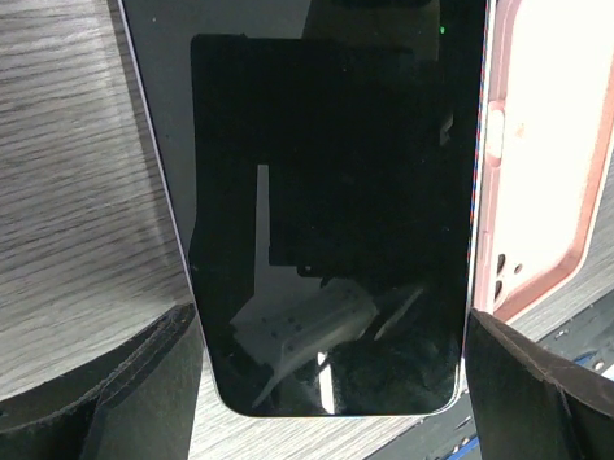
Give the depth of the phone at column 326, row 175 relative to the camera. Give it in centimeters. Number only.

12.2

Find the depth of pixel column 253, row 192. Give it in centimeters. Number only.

12.4

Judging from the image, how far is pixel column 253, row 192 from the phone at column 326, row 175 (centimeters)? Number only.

1.8

